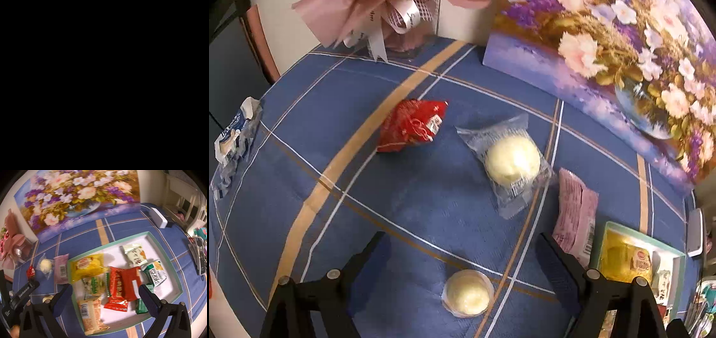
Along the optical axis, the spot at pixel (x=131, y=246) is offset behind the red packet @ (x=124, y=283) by 2.5 in.
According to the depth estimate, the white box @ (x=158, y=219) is 9.8 in from the camera.
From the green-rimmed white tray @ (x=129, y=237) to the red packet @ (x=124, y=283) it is 5.7 in.
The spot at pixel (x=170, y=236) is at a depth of 9.5 in.
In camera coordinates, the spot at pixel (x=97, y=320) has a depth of 5.4 in.
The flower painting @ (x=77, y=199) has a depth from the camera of 9.7 in.
